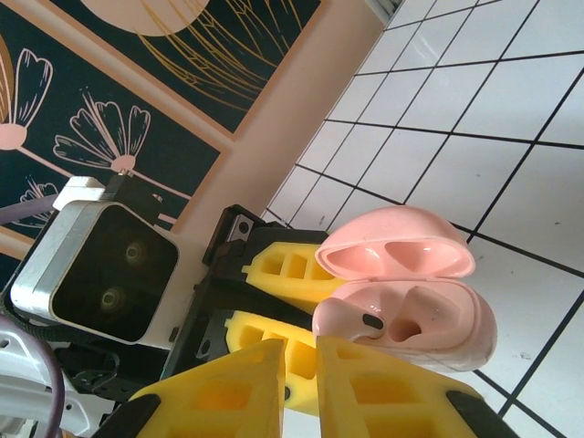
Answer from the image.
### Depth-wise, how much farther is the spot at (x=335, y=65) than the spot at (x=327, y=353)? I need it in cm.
65.7 cm.

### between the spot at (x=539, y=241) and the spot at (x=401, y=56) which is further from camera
The spot at (x=401, y=56).

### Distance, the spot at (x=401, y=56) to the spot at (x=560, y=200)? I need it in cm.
39.1 cm.

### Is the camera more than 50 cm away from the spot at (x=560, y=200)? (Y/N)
N.

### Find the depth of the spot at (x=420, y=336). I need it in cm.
9.6 cm.

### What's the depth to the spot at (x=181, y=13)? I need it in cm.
60.7 cm.

